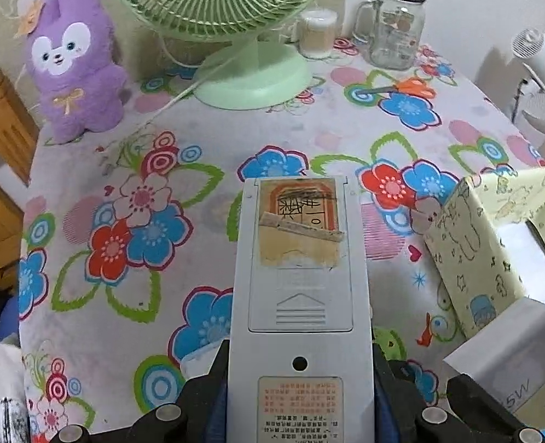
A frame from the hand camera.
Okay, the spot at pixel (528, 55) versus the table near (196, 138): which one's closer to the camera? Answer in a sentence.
In the depth comparison of the spot at pixel (528, 55) and the table near (196, 138), the closer one is the table near (196, 138).
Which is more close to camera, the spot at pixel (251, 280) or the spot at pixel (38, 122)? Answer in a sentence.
Looking at the spot at pixel (251, 280) and the spot at pixel (38, 122), the camera sits closer to the spot at pixel (251, 280).
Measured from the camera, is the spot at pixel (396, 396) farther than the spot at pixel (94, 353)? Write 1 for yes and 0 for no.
0
